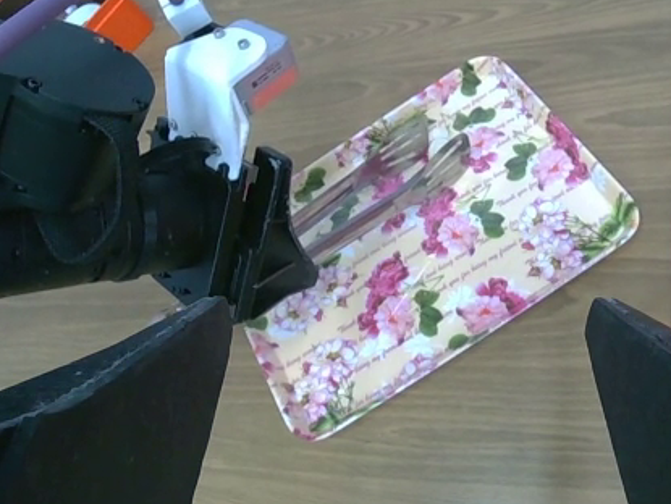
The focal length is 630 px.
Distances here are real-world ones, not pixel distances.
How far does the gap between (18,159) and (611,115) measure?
0.412 meters

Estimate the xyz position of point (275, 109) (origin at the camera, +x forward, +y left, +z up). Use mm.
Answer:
(618, 57, 138)

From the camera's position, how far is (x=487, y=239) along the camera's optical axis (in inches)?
18.56

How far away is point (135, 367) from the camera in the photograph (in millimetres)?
107

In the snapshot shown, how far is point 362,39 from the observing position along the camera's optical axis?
61.3 centimetres

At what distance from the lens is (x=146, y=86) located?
26.1 cm

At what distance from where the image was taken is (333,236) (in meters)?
0.523

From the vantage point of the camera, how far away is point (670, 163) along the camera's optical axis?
0.443m

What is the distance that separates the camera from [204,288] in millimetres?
352

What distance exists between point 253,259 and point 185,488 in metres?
0.227

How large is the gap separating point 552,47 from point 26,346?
0.546 m

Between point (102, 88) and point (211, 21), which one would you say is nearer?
point (102, 88)

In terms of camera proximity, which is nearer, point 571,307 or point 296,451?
point 571,307

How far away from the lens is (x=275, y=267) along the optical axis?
38.8 cm

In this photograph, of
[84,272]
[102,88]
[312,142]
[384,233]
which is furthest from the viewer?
[312,142]

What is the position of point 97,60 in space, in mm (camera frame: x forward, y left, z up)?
(256, 92, 75)

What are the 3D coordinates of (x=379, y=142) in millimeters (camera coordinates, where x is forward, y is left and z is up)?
(549, -39, 95)

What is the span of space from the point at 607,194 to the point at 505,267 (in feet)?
0.303

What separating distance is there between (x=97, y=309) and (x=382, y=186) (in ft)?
0.936

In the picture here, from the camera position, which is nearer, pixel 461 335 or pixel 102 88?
pixel 102 88

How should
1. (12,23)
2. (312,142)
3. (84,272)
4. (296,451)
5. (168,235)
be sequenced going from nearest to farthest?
(12,23) < (84,272) < (168,235) < (296,451) < (312,142)

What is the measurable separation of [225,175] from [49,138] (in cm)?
9.9

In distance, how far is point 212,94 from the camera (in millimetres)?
309
